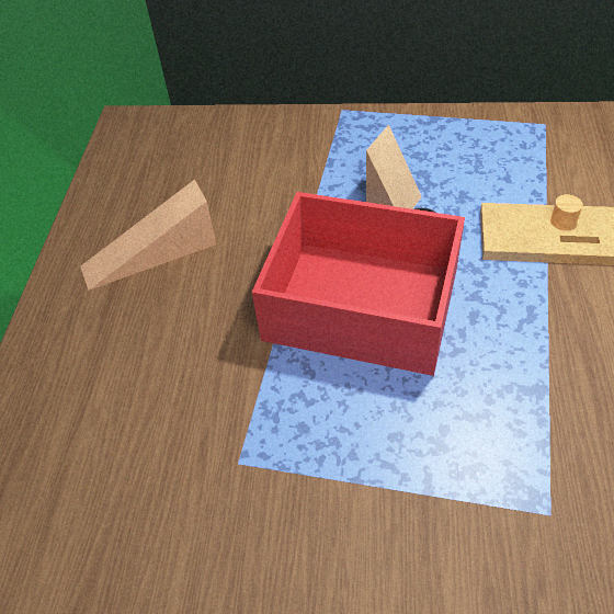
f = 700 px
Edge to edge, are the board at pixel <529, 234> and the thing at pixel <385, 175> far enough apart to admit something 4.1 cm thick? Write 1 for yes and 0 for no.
1
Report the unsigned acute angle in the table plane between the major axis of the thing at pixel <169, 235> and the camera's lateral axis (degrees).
roughly 25°
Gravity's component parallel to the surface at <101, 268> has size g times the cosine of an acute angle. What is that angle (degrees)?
roughly 66°
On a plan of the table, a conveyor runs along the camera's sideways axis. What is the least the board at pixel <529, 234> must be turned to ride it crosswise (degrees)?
roughly 79°
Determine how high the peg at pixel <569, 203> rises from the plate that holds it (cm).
roughly 2.6 cm
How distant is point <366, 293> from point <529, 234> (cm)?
roughly 19.1 cm
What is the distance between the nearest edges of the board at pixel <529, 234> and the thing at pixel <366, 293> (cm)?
roughly 3.1 cm
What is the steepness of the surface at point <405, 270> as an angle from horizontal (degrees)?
roughly 0°
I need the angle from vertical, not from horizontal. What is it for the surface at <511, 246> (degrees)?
roughly 88°
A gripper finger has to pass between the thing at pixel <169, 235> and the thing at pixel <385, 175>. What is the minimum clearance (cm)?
roughly 17.8 cm
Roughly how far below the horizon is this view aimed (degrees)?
roughly 50°
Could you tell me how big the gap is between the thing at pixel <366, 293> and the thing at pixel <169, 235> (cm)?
roughly 9.4 cm
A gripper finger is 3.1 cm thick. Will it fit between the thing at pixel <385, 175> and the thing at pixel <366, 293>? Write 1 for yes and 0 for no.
1
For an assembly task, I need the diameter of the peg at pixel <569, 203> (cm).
roughly 2.8 cm
